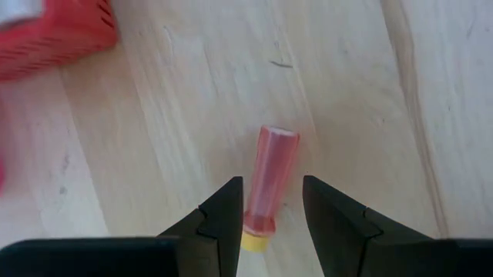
From fingertips to the yellow cap at 254,242, what's the distance? Report lengths in centimeters. Round it. Reply in plain English.
Answer: 4 cm in a straight line.
